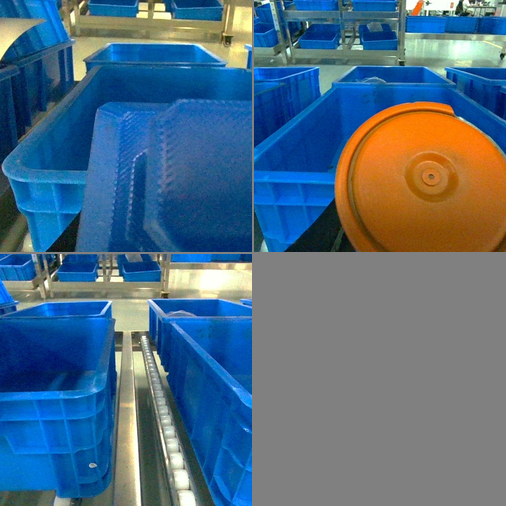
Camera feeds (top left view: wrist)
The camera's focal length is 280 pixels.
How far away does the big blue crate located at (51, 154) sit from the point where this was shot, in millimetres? 270 mm.
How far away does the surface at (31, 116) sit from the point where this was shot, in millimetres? 660 mm.
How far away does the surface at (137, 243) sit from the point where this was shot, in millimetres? 67 mm.
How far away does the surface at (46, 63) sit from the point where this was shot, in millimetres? 776 mm.
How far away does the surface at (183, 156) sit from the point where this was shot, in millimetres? 66 mm.
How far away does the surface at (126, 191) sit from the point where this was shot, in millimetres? 80 mm.
